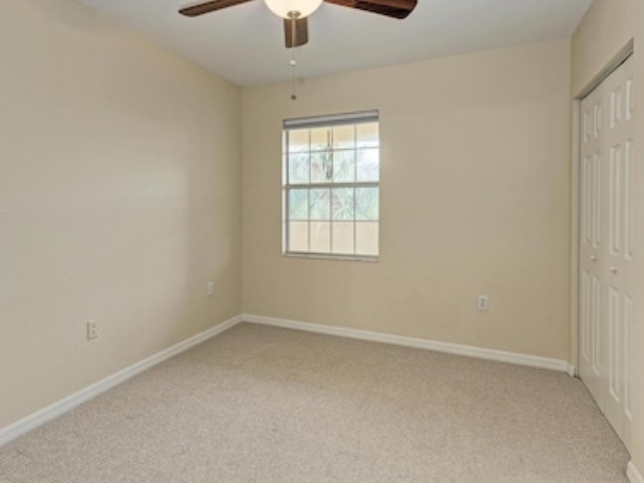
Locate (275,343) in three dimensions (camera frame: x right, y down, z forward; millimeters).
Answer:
(-443, 891, 3887)

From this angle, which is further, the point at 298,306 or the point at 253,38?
the point at 298,306

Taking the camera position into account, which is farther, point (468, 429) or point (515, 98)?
point (515, 98)

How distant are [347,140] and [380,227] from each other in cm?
89

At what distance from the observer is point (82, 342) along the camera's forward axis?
2627 mm

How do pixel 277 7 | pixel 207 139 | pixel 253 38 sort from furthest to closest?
pixel 207 139
pixel 253 38
pixel 277 7

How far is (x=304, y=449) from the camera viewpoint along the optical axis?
2.30 metres

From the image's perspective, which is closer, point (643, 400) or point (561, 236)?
point (643, 400)

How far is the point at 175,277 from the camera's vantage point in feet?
11.4

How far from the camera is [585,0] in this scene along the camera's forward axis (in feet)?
8.81

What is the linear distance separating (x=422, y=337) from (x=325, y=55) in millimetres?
2535

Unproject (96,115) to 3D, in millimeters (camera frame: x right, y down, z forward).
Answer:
(-1501, -840, 2601)

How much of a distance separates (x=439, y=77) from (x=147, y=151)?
8.15 feet

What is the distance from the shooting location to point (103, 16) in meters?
2.57

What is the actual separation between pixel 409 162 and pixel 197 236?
198 centimetres

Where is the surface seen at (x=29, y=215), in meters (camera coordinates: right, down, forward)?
(-1.66, -0.15, 2.22)

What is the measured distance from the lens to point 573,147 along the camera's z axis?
3316 mm

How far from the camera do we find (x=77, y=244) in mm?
2541

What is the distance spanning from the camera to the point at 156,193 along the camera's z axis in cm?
320

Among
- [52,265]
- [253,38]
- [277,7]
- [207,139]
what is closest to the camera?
[277,7]

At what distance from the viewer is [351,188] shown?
412 centimetres

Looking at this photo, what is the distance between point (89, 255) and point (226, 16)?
1807mm

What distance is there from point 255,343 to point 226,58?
2.50 metres
